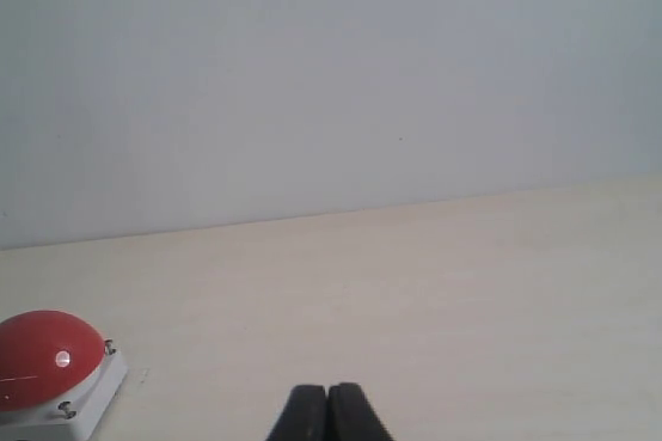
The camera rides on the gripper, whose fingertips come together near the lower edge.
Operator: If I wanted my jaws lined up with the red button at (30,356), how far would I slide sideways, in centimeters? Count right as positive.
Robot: -18.8
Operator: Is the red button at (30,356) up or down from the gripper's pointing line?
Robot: down
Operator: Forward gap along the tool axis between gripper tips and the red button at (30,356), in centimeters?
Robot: 24.3
